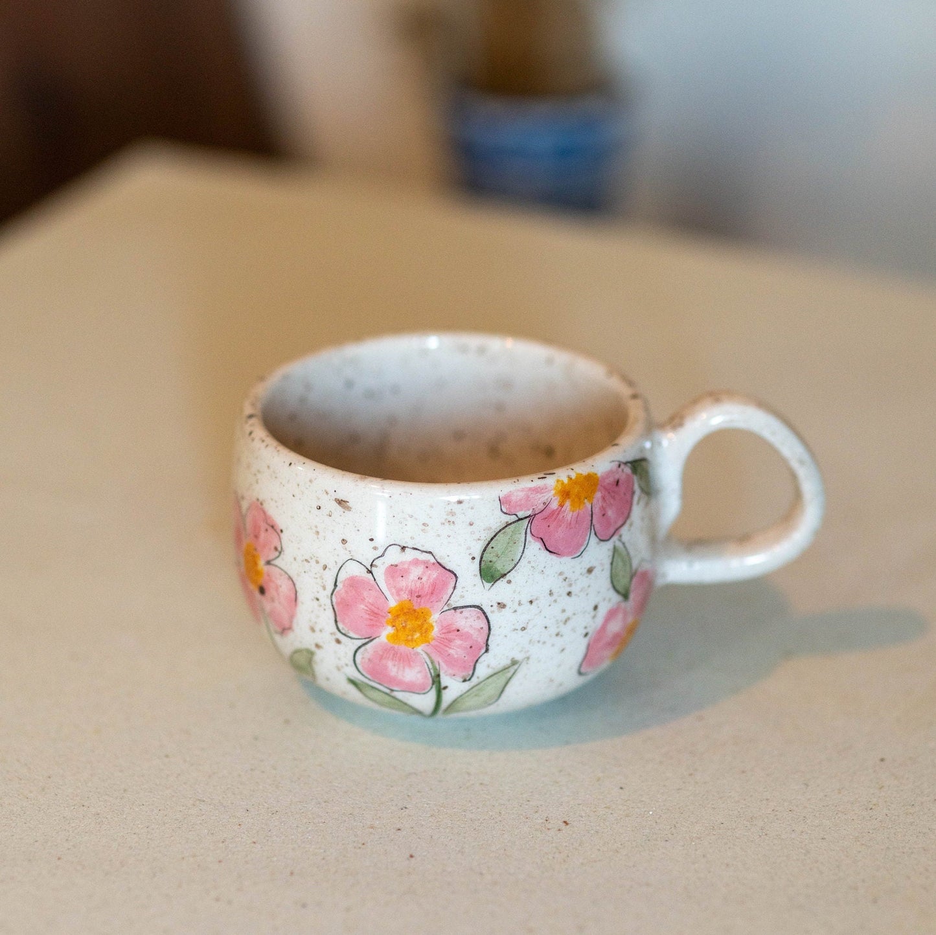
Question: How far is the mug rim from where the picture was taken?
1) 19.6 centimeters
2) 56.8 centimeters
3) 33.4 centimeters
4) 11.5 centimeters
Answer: 3)

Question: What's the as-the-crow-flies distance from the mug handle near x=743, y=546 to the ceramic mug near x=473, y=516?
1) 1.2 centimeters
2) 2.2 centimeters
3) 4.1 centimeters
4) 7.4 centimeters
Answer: 4)

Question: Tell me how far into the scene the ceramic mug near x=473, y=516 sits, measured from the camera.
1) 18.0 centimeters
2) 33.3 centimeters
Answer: 2)

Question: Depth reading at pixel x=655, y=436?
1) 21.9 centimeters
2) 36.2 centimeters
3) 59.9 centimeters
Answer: 2)

